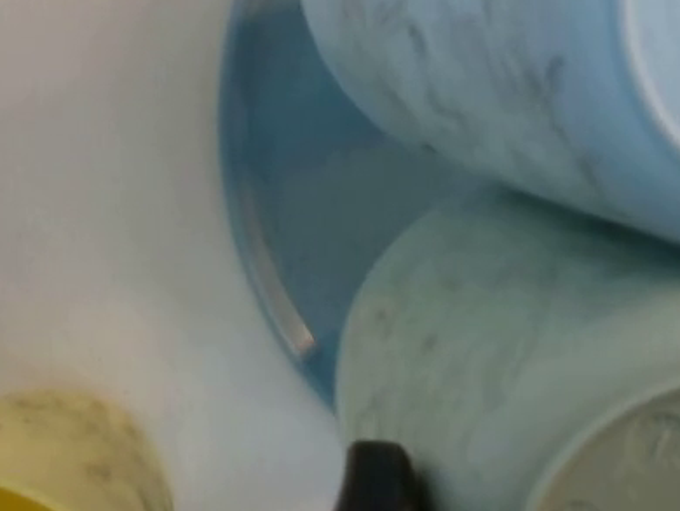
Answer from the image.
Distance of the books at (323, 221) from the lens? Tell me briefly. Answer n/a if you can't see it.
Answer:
n/a
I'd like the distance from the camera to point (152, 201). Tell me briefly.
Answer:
0.251 meters from the camera.
